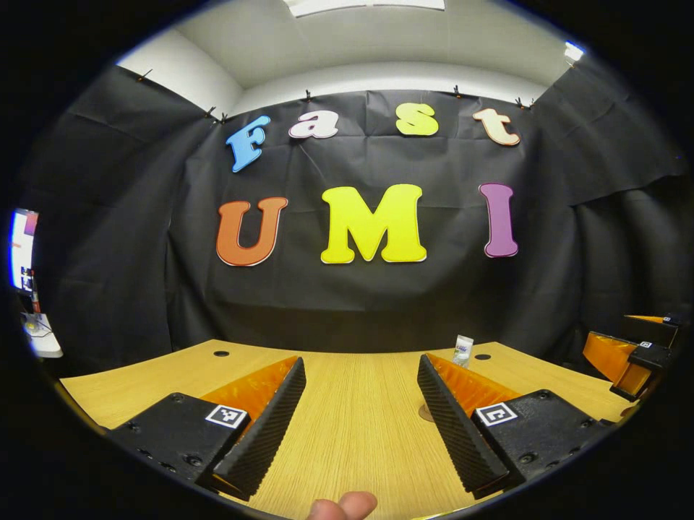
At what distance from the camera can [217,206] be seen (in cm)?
108.9

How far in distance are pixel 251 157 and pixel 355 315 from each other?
115.4 cm

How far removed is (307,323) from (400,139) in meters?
1.15

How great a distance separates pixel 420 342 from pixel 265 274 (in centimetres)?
78.1

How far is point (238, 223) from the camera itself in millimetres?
1060

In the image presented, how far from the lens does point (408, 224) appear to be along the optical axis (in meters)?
0.98

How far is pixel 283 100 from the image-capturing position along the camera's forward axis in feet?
4.43

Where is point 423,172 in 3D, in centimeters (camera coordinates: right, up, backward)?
(36.8, 48.8, -101.7)

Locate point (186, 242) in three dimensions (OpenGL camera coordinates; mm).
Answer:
(-873, 112, -1034)

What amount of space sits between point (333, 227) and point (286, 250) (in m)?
0.24

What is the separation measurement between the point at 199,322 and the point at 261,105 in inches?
70.63

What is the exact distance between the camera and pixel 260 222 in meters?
1.06

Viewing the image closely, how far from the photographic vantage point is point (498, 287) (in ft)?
3.00

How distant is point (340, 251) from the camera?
1.01 m

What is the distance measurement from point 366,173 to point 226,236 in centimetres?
77.3

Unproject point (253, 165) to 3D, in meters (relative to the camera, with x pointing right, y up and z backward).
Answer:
(-0.536, 0.600, -1.135)

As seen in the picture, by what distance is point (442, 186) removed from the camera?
99.4cm

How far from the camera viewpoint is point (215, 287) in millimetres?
1017
